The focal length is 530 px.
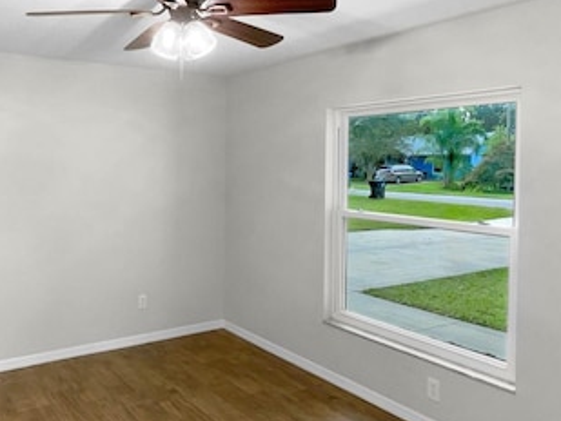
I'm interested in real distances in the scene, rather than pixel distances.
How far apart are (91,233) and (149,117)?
1.10 meters

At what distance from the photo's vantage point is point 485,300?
321 centimetres

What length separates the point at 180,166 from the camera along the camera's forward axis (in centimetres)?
469

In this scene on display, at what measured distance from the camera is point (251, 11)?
2142mm

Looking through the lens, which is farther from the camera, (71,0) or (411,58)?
(411,58)

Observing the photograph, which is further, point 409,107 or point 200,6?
point 409,107

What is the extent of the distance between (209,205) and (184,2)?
288 cm

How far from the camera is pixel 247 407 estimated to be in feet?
11.2

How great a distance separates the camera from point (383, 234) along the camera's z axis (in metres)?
3.83

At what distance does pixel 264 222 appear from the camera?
4.58 meters

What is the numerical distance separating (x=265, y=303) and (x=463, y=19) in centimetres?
254

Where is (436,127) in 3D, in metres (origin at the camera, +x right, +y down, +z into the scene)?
(0.90, -0.48, 3.47)

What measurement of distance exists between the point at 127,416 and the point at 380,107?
8.39 feet

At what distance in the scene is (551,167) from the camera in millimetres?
2806

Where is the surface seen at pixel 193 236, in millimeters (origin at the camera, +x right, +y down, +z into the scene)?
(-818, 249, 4814)

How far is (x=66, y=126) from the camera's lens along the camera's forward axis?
4006mm

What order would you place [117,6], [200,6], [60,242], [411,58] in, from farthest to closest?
[60,242]
[411,58]
[117,6]
[200,6]

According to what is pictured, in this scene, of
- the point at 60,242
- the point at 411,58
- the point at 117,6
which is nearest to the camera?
the point at 117,6

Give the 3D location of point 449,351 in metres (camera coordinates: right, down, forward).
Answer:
(0.97, 0.84, 3.30)

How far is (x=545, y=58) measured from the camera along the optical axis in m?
2.83

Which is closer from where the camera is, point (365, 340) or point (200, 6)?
point (200, 6)

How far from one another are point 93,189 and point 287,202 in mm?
1568

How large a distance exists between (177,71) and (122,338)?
233 centimetres
